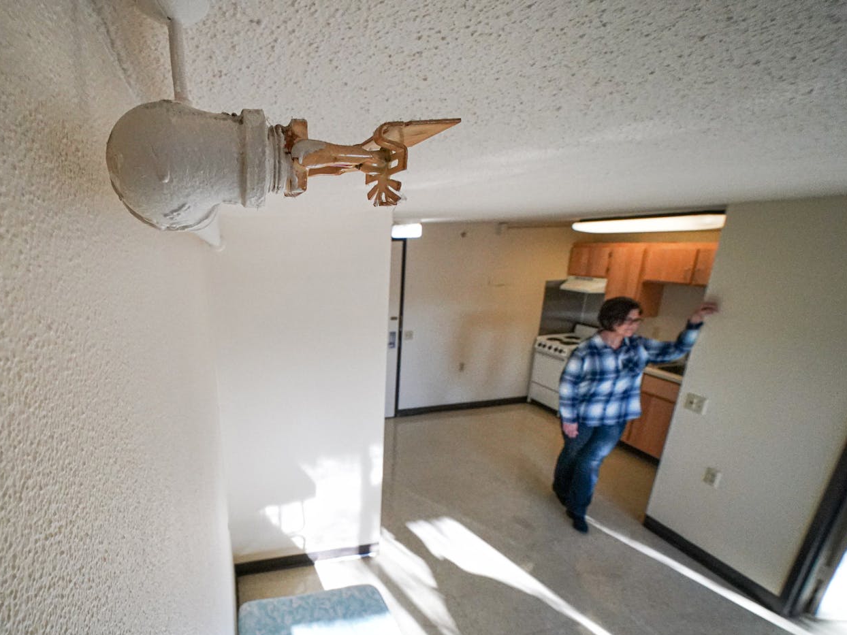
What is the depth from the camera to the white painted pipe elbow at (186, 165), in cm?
28.4
